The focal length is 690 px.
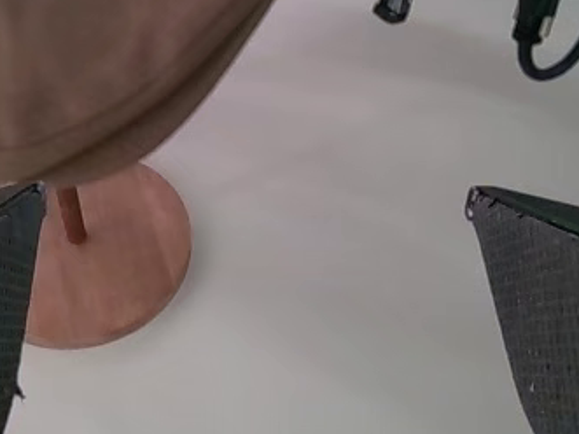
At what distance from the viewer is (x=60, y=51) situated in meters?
0.204

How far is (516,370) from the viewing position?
97 millimetres

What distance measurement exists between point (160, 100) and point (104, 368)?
20.7cm

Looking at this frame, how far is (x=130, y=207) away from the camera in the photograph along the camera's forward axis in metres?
0.424

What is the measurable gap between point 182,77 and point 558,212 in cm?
14.1

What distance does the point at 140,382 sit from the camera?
1.206 feet

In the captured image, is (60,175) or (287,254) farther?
(287,254)

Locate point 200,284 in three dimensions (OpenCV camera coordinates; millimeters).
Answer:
(-53, 40, 409)

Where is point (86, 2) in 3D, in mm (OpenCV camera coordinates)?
(-63, -67, 206)

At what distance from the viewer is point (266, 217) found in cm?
44.2

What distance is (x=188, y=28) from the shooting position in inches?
8.11

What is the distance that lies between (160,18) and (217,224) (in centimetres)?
23.8

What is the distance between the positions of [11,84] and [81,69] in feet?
0.075

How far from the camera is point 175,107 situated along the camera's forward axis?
214 millimetres

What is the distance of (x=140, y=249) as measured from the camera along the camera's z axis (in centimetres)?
40.7

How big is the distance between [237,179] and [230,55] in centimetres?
24.2

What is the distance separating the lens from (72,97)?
0.674ft

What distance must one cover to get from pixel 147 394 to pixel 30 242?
0.287 metres

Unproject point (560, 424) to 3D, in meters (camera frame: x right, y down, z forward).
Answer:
(0.031, 0.024, 0.087)
